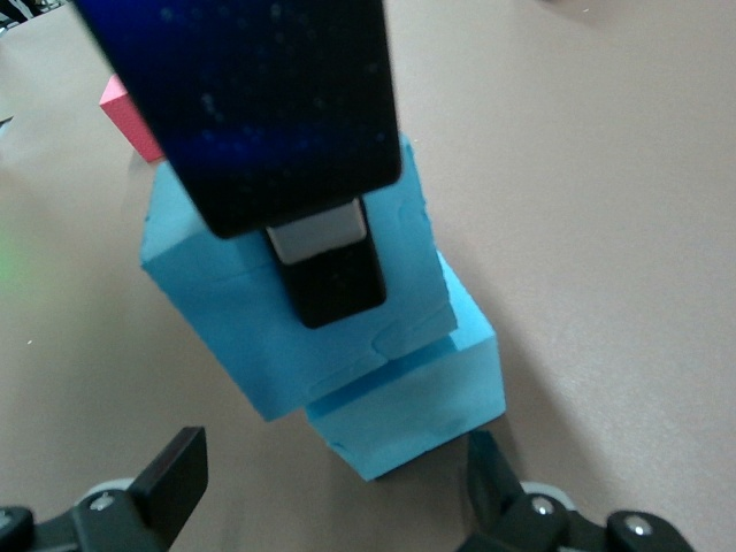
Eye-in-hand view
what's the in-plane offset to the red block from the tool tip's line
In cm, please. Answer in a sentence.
Translate 19.2 centimetres left and 17.7 centimetres up.
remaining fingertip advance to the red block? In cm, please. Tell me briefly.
About 21.5 centimetres.
